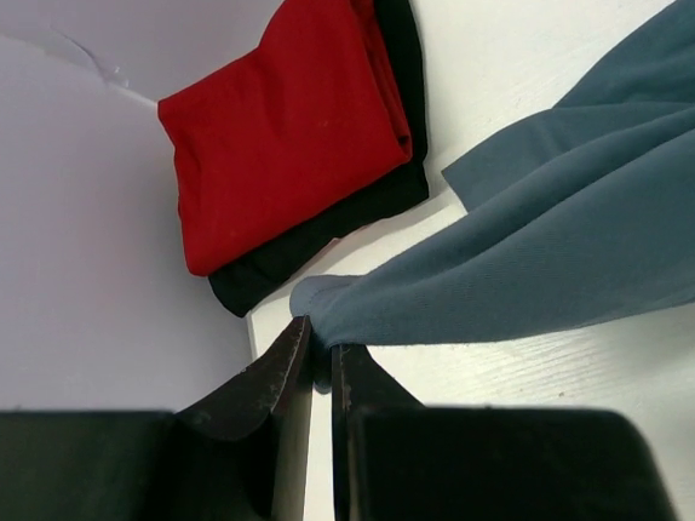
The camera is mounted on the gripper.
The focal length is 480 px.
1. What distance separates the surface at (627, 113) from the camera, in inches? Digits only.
11.2
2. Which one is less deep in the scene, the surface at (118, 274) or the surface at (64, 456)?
surface at (64, 456)
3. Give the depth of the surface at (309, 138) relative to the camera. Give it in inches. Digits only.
15.2
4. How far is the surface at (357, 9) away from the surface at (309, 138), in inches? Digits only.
4.8
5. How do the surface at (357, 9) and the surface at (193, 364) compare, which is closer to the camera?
surface at (357, 9)
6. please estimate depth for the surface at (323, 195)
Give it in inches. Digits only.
14.9
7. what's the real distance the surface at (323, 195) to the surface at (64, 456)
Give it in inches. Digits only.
13.9
